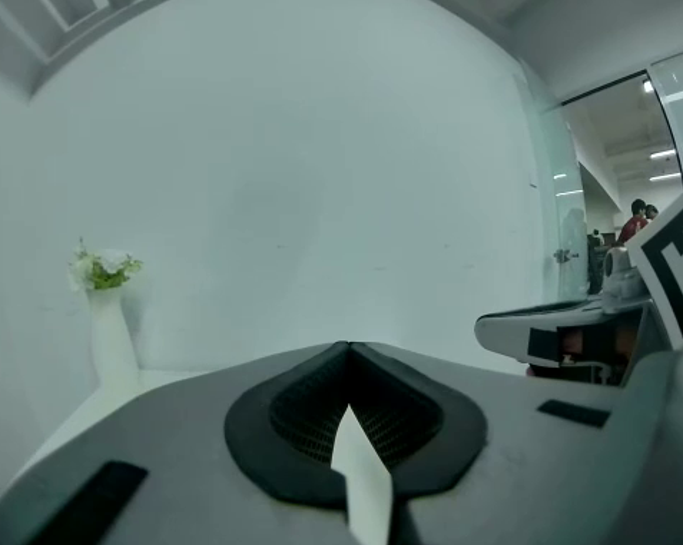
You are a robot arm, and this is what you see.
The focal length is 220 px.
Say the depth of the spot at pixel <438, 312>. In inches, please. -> 28.6
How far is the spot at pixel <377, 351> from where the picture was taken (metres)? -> 0.102
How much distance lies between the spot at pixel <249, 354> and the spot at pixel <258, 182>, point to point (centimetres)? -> 44.3
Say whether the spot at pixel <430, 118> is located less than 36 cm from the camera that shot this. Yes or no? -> no
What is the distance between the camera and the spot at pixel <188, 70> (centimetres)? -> 37.7
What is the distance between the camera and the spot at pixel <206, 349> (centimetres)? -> 49.8
